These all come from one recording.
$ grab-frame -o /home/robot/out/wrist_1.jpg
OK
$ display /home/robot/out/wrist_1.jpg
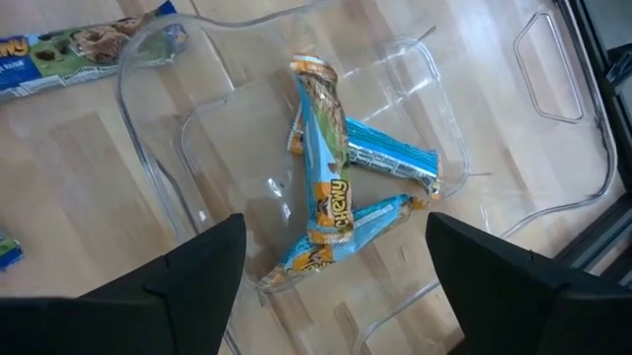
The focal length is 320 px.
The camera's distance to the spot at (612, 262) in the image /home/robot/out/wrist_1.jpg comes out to 34.7 centimetres.
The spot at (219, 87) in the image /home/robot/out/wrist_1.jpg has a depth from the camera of 22.9 centimetres.
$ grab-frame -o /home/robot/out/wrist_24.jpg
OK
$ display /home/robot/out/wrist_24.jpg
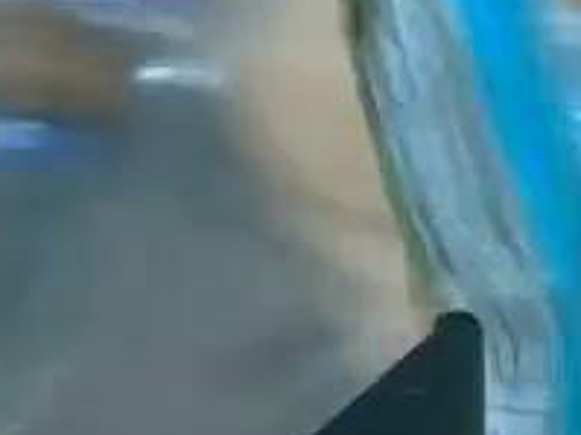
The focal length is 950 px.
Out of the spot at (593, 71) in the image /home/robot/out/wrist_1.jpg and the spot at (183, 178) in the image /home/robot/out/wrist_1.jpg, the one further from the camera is the spot at (593, 71) in the image /home/robot/out/wrist_1.jpg.
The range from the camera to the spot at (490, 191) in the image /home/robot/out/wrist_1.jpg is 30.5 centimetres.
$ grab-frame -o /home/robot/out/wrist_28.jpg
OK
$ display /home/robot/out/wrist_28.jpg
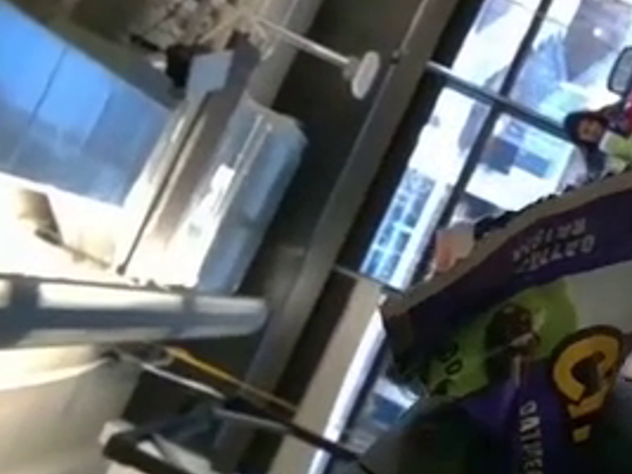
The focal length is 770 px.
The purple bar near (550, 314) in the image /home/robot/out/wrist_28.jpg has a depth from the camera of 8.7 centimetres.
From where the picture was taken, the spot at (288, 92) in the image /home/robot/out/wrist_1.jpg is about 24.6 centimetres away.
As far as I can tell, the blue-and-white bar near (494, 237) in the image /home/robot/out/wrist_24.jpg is 19.6 centimetres from the camera.
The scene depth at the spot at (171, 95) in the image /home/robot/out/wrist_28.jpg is 323.8 centimetres.
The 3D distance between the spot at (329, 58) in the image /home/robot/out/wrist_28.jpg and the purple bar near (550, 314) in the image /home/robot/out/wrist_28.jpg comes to 472.1 centimetres.
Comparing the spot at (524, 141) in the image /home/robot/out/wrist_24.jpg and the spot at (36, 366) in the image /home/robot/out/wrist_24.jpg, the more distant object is the spot at (36, 366) in the image /home/robot/out/wrist_24.jpg.
